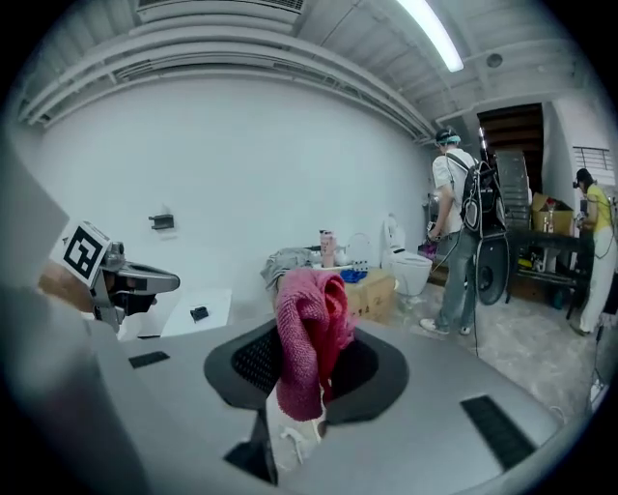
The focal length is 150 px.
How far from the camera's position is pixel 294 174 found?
1226 mm

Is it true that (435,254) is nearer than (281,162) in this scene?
No

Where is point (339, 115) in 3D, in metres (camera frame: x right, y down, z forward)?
(0.318, -1.504, 1.379)

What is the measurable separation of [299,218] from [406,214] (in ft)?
6.06

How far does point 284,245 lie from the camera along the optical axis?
125.4 centimetres

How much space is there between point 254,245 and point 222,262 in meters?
0.29

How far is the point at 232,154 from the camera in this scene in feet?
3.17

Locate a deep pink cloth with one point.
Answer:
[307, 329]

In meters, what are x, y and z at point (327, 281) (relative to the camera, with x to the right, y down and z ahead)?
(0.010, 0.025, 0.092)

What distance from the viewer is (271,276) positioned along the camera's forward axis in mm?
888

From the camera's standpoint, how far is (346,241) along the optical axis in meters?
1.56

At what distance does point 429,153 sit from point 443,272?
283.6 cm

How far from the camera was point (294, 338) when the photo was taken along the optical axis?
0.239ft

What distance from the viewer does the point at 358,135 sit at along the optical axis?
1.53 metres

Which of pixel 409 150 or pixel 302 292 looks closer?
pixel 302 292

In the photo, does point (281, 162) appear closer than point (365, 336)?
No

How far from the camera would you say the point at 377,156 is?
1.70 meters

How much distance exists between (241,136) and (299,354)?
4.679ft
